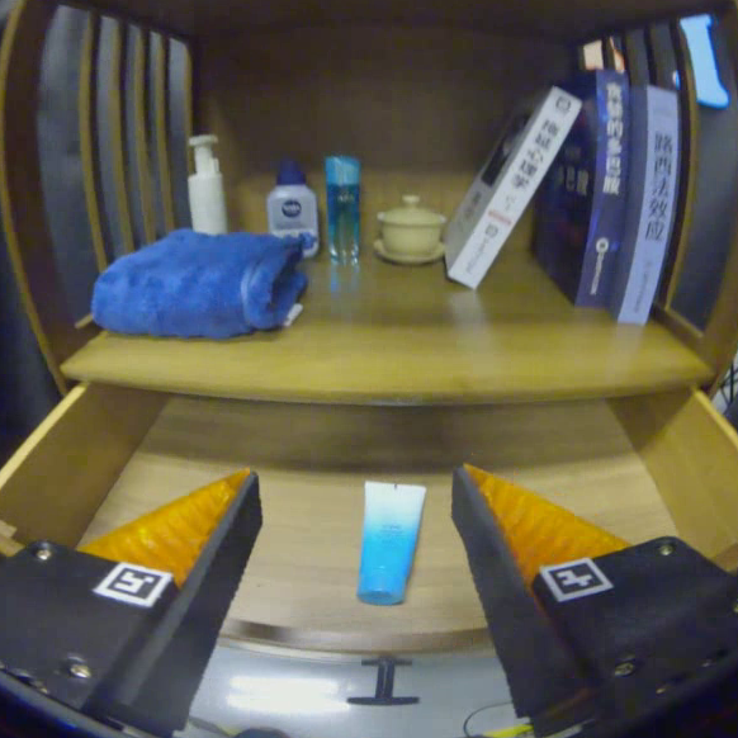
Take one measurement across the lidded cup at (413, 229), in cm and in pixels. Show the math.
Real size ~ 7.2 cm
Edge pixels: (379, 227), (442, 232)
Size in pixels = sqrt((442 - 379)**2 + (232 - 227)**2) = 63 px
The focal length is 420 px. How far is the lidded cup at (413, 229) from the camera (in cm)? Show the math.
Distance from the camera = focal length * real size / size in pixels = 420 * 7.2 / 63 = 48.0 cm
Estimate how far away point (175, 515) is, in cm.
10.3
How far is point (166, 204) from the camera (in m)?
0.430
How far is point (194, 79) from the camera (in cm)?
43.2
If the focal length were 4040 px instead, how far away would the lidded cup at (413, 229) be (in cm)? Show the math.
Distance from the camera = focal length * real size / size in pixels = 4040 * 7.2 / 63 = 461.7 cm
